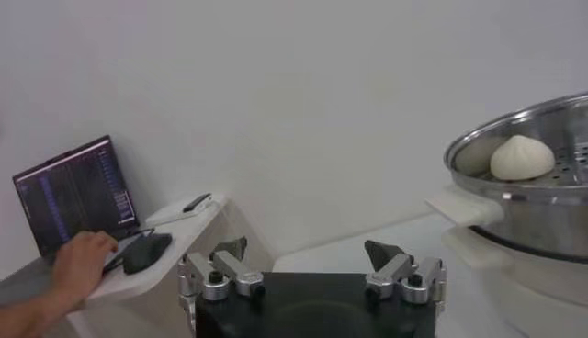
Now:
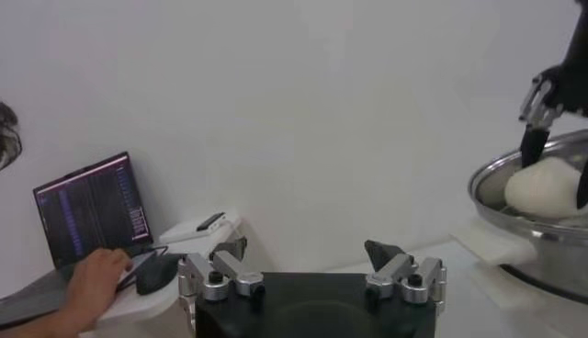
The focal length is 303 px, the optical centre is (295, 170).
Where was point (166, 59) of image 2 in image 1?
[144, 38]
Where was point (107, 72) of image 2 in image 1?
[83, 52]
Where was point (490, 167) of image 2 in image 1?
[466, 138]
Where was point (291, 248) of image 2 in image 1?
[278, 226]
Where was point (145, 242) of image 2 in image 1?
[131, 226]
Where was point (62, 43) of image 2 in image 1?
[32, 22]
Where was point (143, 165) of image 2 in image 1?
[127, 149]
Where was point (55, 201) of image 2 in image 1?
[36, 188]
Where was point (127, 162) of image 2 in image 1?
[109, 146]
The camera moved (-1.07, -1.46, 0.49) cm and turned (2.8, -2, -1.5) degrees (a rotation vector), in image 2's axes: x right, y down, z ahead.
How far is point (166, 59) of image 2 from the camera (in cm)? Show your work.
Same point in image 1: (144, 38)
Lens distortion: small
With the camera's turn undone = (144, 38) rotated by (-2.8, 2, 1.5) degrees = (163, 54)
Shift in y = 54 − 59 = -5 px, too small to triangulate
Estimated depth ≈ 71.9 cm
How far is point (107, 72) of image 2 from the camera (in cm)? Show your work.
Same point in image 1: (83, 52)
Lens distortion: small
With the camera's turn undone = (83, 52) rotated by (-2.8, 2, 1.5) degrees = (105, 66)
Shift in y = 66 − 72 = -6 px, too small to triangulate
Estimated depth ≈ 75.8 cm
